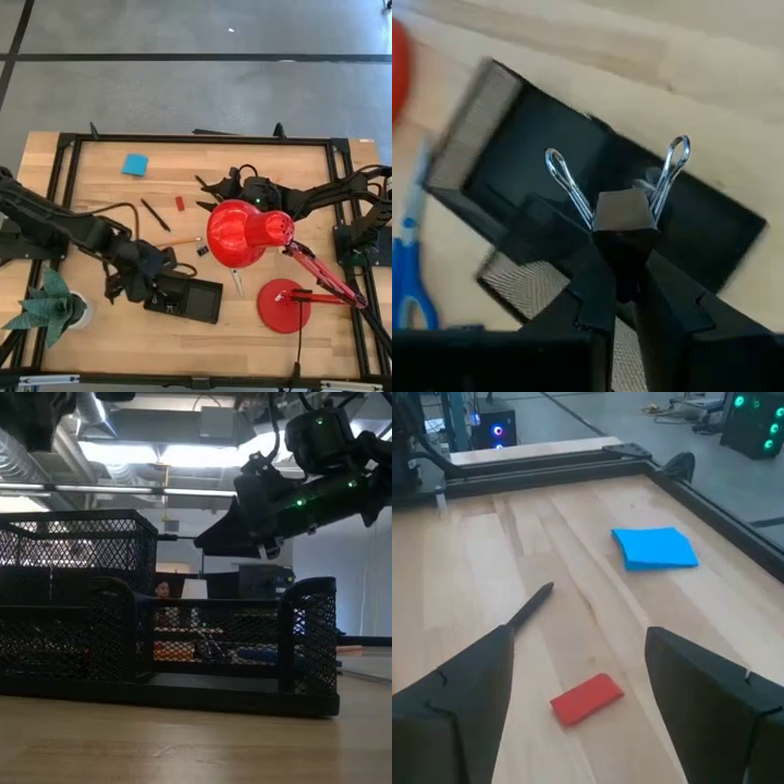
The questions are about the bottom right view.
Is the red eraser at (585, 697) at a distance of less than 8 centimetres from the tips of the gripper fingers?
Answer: no
